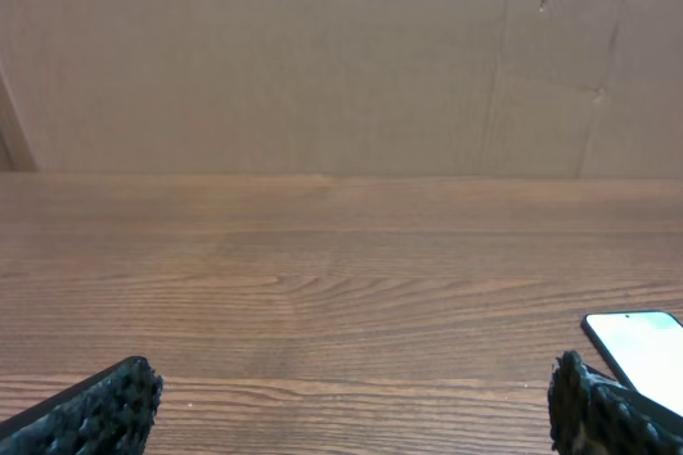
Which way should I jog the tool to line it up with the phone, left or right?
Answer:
Right
